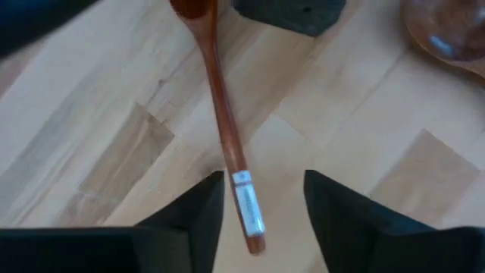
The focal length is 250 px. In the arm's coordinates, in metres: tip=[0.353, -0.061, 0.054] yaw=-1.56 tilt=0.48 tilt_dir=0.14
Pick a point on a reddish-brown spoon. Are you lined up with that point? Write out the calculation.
Reddish-brown spoon: pixel (224, 120)
Where the gripper would land: (265, 177)
Offset right in the picture ~ -0.028 m
Offset up in the picture ~ 0.039 m
Picture right, in the arm's axes = (cos(yaw), sin(yaw)) = (cos(-1.56), sin(-1.56)) = (0.011, -1.000)
Picture up, in the arm's axes = (-sin(yaw), cos(yaw)) = (1.000, 0.011)
Move = offset right * picture right + offset up * picture up = -0.028 * (0.011, -1.000) + 0.039 * (1.000, 0.011) = (0.039, 0.028) m
Goal = tip + move = (0.353, -0.061) + (0.039, 0.028) = (0.392, -0.033) m
Distance to move = sqrt(0.039**2 + 0.028**2) = 0.048 m
Lined up (within 0.02 m)? 0.048 >= 0.02, so no
